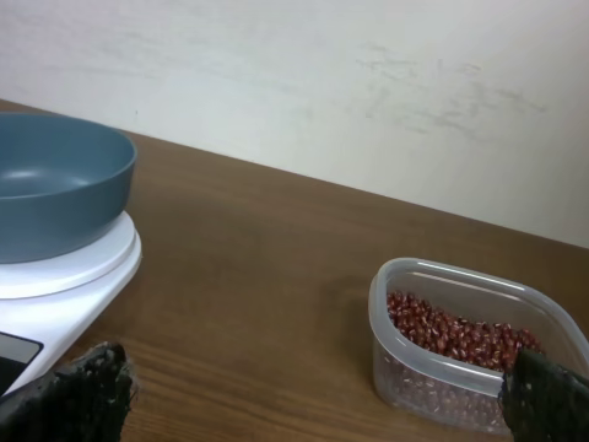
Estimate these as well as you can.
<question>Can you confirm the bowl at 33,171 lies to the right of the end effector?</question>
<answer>no</answer>
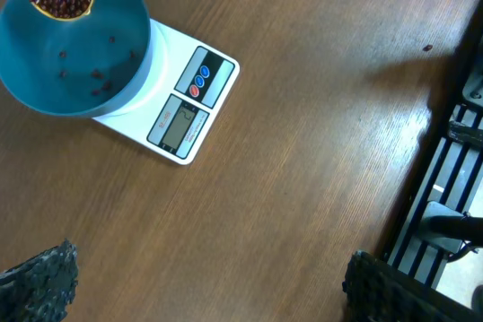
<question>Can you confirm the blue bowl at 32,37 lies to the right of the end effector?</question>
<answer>no</answer>
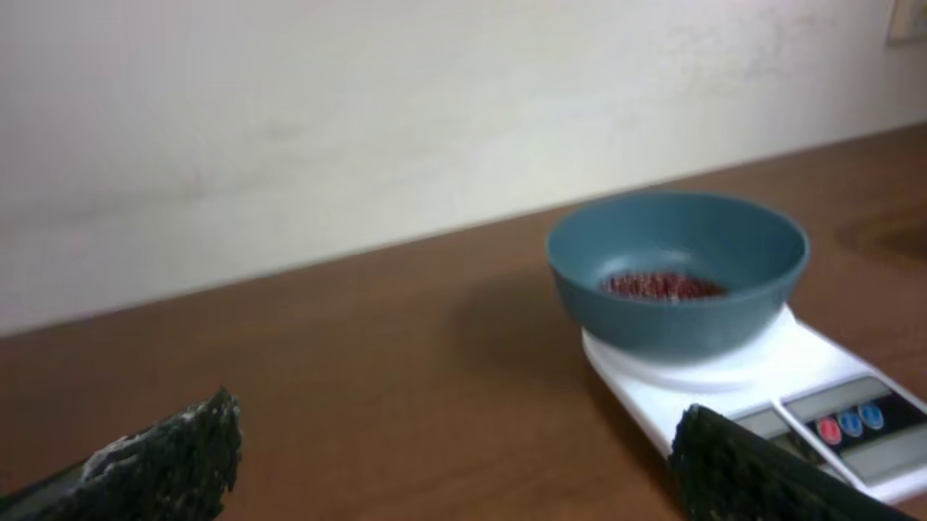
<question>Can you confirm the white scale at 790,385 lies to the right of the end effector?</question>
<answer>yes</answer>
